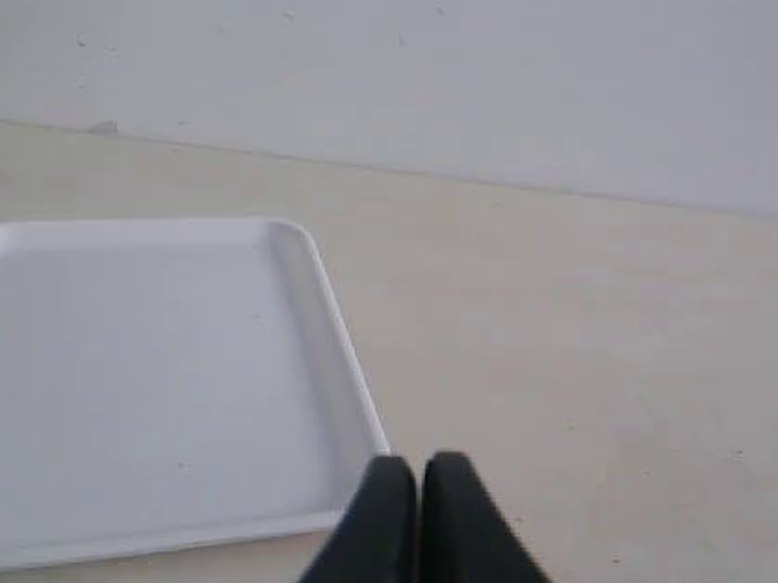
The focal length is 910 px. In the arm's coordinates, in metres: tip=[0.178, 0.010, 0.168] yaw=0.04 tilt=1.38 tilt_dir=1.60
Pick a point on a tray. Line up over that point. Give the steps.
Tray: pixel (136, 390)
Where the gripper would land: below the image
Offset right in the image ~ -0.114 m
Offset up in the image ~ 0.250 m
Image right, in the arm's axes = (cos(yaw), sin(yaw)) = (cos(0.04), sin(0.04)) = (0.999, 0.040)
Image up, in the arm's axes = (-sin(yaw), cos(yaw)) = (-0.040, 0.999)
Move = offset right * image right + offset up * image up = -0.114 * (0.999, 0.040) + 0.250 * (-0.040, 0.999) = (-0.124, 0.245) m
Goal = tip + move = (0.178, 0.010) + (-0.124, 0.245) = (0.054, 0.255) m
Length of the move = sqrt((-0.124)**2 + 0.245**2) = 0.275 m
Lined up before the move (within 0.02 m)? 0.275 >= 0.02, so no
